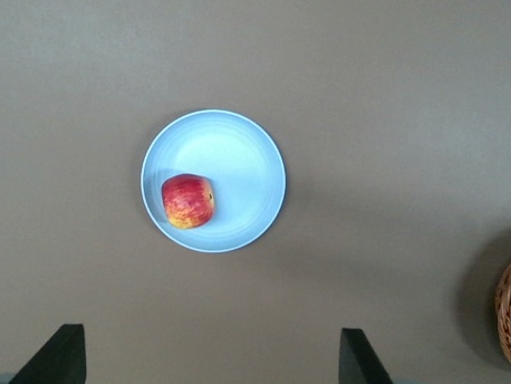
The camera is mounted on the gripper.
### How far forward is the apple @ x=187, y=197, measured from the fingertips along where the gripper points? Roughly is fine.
39 cm

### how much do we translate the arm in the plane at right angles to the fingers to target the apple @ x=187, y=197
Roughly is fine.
Left 6 cm, up 2 cm

